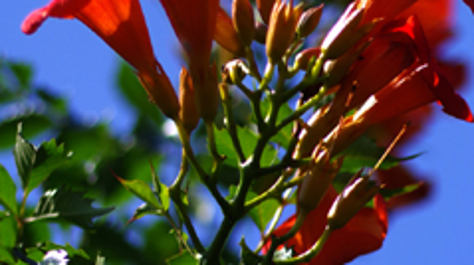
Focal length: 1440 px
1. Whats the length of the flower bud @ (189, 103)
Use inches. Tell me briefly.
Around 1.0 inches, longest side.
